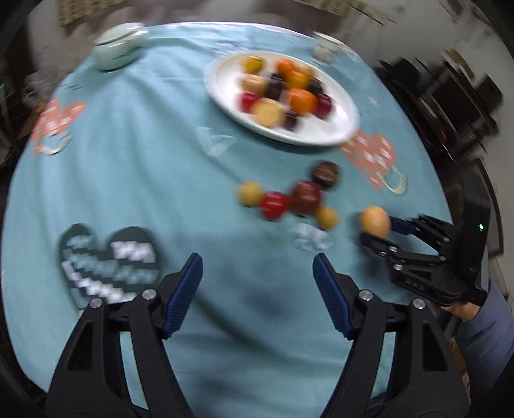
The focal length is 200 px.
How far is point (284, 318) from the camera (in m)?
0.18
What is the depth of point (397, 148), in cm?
32.4
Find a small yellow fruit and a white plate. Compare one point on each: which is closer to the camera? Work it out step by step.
Small yellow fruit: pixel (250, 192), depth ≈ 20.4 cm
White plate: pixel (224, 74), depth ≈ 27.6 cm
Compare the depths: 20.4 < 27.6
Closer to the camera: small yellow fruit
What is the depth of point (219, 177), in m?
0.22
